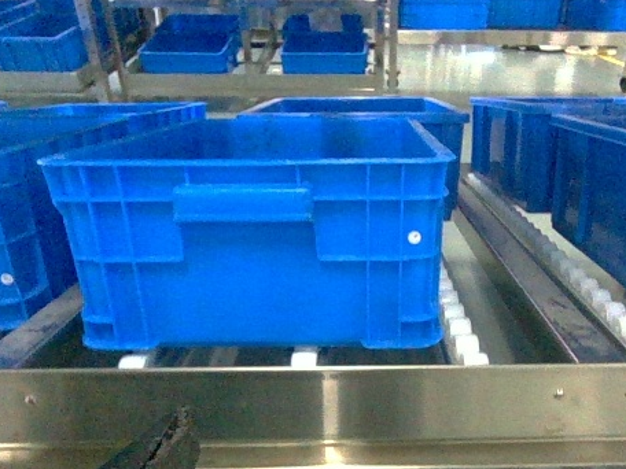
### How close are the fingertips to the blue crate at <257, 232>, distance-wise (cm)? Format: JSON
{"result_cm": 35.2}

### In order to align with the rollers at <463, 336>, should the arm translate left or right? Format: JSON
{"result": "right"}

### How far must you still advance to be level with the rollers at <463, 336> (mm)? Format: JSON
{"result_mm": 355}

